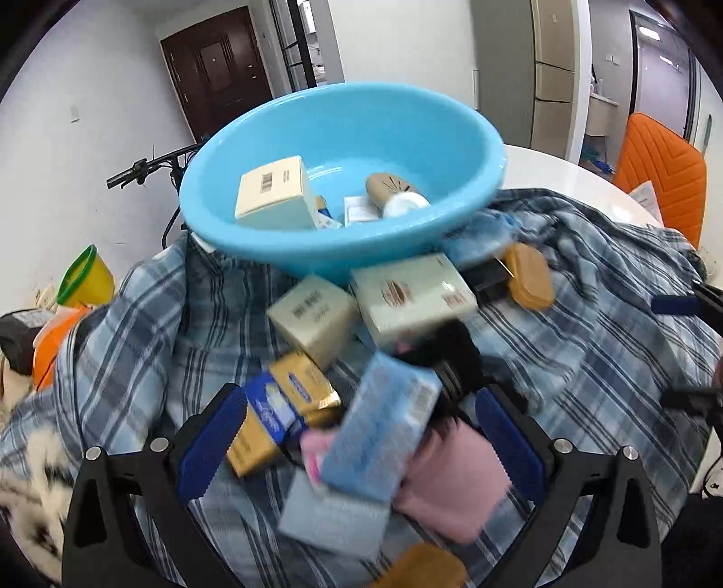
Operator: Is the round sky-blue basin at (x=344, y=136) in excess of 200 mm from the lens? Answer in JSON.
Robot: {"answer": true}
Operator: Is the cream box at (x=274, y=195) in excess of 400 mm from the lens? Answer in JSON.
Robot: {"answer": false}
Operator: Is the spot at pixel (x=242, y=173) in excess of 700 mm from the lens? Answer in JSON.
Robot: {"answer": false}
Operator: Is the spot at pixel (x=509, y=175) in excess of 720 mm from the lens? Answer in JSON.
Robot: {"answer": false}
